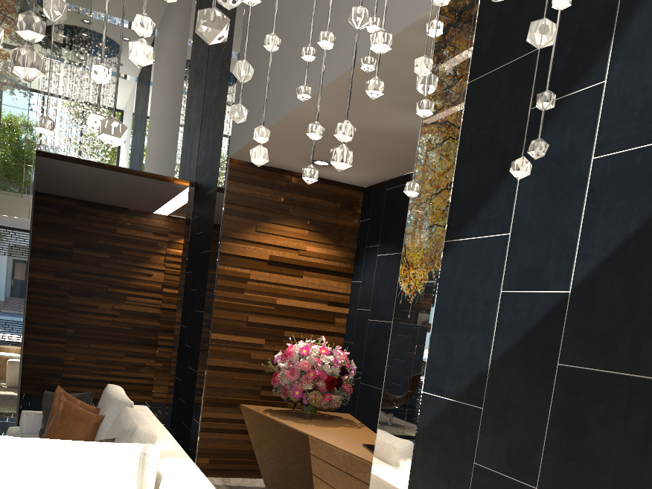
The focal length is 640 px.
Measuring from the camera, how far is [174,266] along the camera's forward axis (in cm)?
973

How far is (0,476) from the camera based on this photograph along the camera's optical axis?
246 centimetres

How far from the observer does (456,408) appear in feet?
7.04

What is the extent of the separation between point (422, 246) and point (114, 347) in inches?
304

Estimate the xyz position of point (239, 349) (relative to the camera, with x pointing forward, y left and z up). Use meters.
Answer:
(5.66, 0.77, -0.92)

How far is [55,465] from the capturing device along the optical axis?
8.31 ft

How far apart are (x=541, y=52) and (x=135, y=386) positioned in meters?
8.44

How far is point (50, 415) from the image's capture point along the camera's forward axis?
4312 millimetres

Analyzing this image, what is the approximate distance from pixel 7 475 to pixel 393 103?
2.82 meters

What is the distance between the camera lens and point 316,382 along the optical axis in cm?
479

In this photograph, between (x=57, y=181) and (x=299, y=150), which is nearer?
(x=299, y=150)

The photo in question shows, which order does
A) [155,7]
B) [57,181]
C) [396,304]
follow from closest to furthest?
[396,304], [155,7], [57,181]

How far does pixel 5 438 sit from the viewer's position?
8.36 feet

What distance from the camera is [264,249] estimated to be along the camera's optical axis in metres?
5.82

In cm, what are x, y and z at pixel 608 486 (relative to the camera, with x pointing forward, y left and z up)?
(152, -70, -59)

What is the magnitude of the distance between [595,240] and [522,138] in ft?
1.64

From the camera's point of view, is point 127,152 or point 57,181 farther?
point 57,181

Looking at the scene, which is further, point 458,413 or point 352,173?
point 352,173

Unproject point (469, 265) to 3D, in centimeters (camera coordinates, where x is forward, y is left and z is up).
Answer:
(225, -49, -7)

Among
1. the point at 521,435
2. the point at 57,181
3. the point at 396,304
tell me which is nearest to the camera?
the point at 521,435

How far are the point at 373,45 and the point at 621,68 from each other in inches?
30.7

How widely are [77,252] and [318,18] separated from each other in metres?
6.32

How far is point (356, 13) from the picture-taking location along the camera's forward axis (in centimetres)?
119
